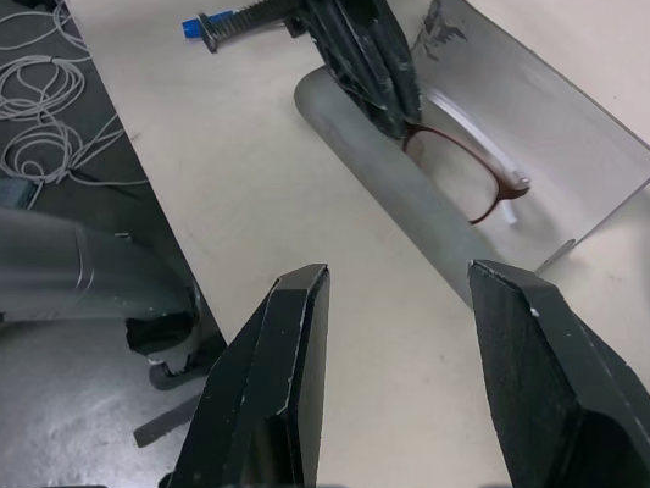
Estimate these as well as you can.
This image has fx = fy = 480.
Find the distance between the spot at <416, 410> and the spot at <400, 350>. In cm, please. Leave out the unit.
2.6

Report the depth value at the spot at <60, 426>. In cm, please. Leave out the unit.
80.0

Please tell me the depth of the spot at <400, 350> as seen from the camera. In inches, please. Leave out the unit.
8.5

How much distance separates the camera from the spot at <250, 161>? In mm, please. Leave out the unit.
258

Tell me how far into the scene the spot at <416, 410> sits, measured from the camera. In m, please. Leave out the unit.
0.204

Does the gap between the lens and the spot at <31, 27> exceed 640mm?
yes

